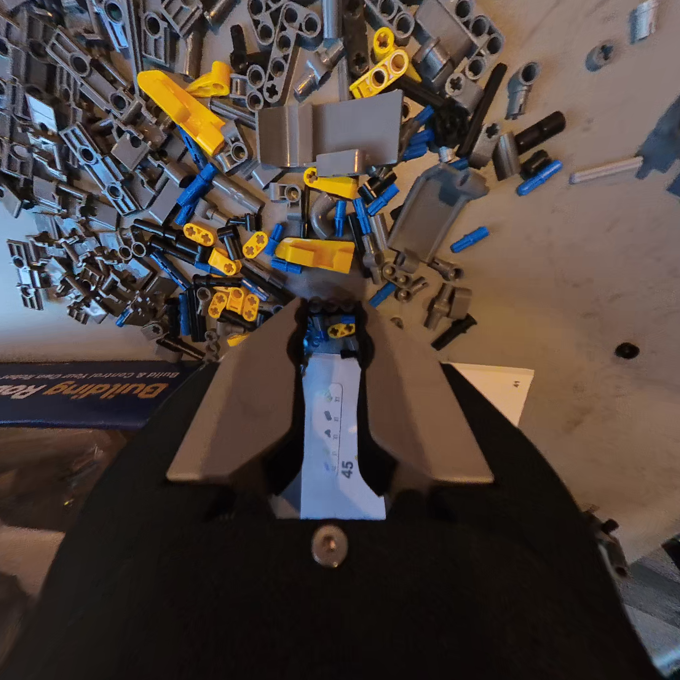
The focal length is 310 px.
How far off is the spot at <6, 436> from the spot at <676, 98>? (in meters) A rough figure will do. -> 0.33 meters
Distance, the spot at <380, 125> to the spot at <160, 344>? (in meters) A rough figure will do. -> 0.16 meters
Camera distance of the spot at <676, 98>? (in meters) A rough figure will do. -> 0.12 meters
Say how far the spot at <471, 265> is from the spot at <315, 72>. (in meters) A rough figure will do. -> 0.10 meters
Check: the spot at <13, 74> nearer than 0.06 meters to camera? -> no
Give me the difference in range between the spot at <471, 265> and the spot at <315, 72>, the first being farther. (in meters) A rough figure will do. -> 0.03 meters
